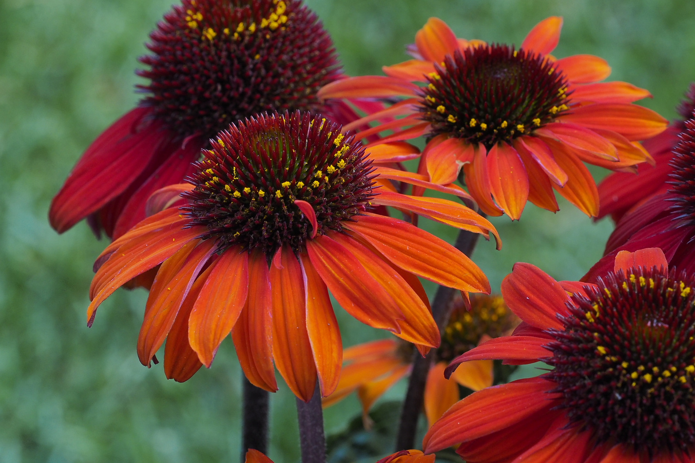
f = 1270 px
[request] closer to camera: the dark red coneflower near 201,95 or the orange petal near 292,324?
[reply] The orange petal.
